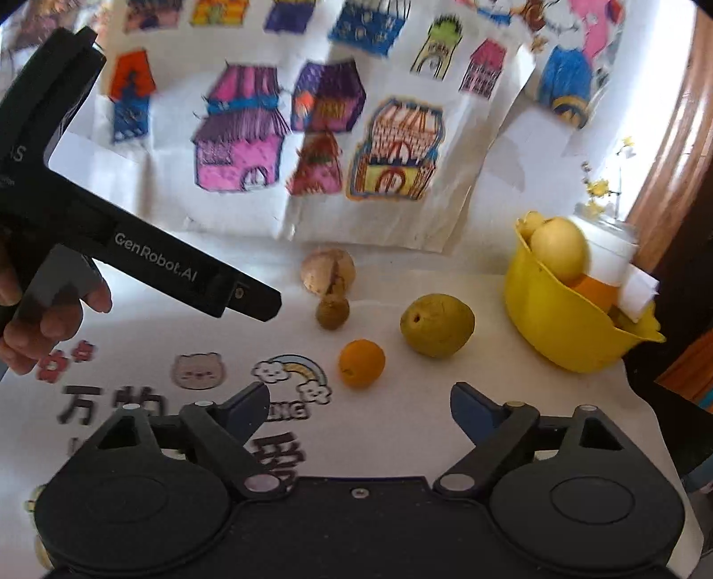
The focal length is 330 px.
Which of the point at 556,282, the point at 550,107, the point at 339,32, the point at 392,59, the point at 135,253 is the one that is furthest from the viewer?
the point at 550,107

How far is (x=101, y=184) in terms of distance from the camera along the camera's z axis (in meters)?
0.205

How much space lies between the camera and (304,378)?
233 mm

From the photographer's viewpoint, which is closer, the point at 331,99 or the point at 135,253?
the point at 135,253

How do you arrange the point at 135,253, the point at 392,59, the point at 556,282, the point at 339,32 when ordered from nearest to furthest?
the point at 135,253, the point at 339,32, the point at 392,59, the point at 556,282

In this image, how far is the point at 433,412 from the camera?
0.239 m

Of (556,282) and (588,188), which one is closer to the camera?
(556,282)

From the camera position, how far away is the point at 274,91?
0.687 feet

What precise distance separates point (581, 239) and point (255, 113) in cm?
28.8

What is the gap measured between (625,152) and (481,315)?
11.99 inches

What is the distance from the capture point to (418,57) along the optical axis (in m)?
0.215

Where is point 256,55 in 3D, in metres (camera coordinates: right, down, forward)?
(-0.076, -0.185, 0.184)

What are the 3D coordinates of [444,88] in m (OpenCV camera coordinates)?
(0.074, -0.192, 0.240)

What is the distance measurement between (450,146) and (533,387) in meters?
0.243

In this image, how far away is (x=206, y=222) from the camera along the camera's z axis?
260mm

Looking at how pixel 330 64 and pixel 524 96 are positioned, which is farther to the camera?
pixel 524 96

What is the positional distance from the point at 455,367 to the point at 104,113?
14.60 inches

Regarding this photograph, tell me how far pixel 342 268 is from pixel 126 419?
0.231 meters

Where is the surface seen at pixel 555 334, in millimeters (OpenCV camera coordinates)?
(186, 26, 279)

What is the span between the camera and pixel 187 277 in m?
0.121

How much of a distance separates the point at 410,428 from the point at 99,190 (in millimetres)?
317

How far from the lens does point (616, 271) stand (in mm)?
253

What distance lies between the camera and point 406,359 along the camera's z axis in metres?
0.273
